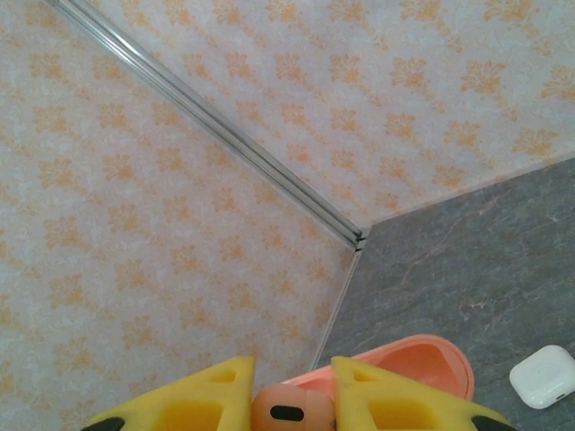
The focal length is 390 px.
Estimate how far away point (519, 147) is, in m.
0.548
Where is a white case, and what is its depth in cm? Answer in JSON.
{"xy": [547, 376], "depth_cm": 35.3}
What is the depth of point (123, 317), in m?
0.615
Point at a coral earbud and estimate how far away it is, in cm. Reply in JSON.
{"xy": [293, 416], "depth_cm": 8.1}
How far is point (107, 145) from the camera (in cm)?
66.1
